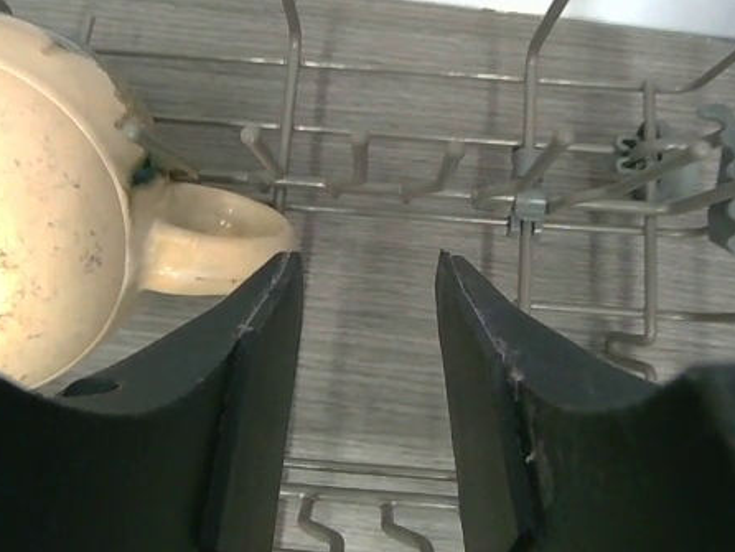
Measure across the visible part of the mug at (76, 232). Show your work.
Physical size ≈ 8.1 cm
Edge pixels: (76, 45), (76, 361)
Size in pixels = 361 - 45 = 316 px
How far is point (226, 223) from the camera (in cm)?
19.5
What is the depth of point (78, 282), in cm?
14.8
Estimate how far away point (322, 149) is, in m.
0.275
